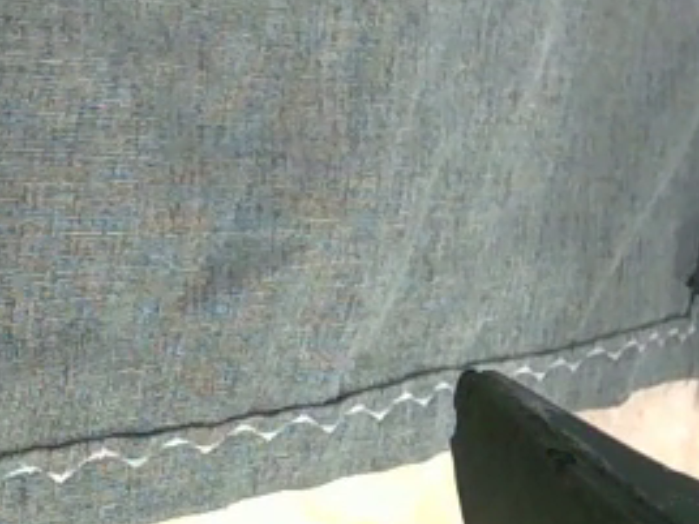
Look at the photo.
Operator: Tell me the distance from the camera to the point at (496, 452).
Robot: Close to 13.7 cm.
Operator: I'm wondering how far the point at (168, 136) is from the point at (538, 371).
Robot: About 19.3 cm apart.
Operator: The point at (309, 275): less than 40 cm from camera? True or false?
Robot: true
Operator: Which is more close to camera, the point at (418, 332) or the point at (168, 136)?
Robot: The point at (168, 136) is in front.
